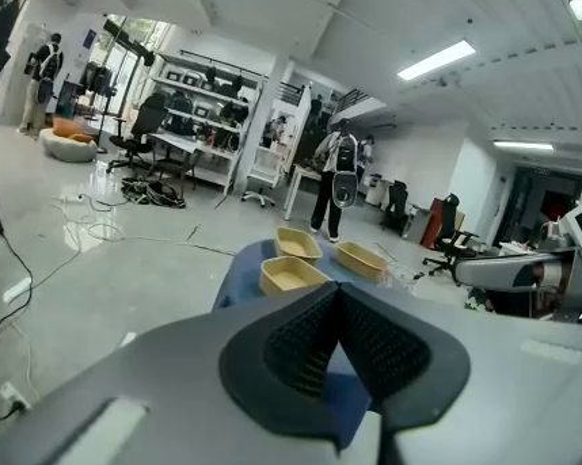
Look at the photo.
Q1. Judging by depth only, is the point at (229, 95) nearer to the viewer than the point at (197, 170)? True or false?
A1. True.

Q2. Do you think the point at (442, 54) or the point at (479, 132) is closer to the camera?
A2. point at (442, 54)

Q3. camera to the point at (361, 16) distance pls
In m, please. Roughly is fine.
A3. 1.5

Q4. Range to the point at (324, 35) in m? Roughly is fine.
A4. 2.1

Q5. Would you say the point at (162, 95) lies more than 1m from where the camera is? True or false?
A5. True.

